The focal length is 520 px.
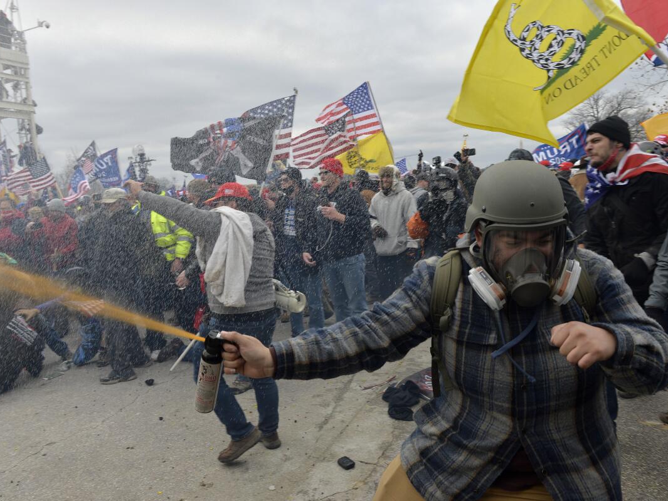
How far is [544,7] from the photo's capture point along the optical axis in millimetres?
3574

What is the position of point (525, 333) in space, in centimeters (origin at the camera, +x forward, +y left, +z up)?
(159, -59, -26)

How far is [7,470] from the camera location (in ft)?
13.2

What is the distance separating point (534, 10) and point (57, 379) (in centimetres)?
623

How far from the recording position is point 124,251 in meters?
6.48

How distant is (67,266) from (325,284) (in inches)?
161

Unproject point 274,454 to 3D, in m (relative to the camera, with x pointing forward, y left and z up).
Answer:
(4.00, 0.46, -1.58)

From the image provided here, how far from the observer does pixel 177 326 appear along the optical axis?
7649mm

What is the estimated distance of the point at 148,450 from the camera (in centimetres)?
419

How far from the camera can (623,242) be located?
3.80 metres

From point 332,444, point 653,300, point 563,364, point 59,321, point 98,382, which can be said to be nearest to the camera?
point 563,364

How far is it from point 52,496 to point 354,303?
3.79 metres

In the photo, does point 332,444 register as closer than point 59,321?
Yes

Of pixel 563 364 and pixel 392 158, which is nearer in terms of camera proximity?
pixel 563 364

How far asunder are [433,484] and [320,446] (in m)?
2.54

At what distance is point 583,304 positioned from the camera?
5.35ft

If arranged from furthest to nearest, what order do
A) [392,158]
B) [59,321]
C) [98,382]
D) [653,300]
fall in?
[392,158], [59,321], [98,382], [653,300]

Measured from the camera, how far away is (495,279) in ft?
5.38

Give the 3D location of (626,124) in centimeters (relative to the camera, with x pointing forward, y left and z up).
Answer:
(375, -211, 91)

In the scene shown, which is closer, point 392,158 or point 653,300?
point 653,300

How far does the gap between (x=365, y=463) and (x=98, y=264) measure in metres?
4.39

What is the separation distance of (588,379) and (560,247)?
424 mm

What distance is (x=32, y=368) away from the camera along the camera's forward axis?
240 inches
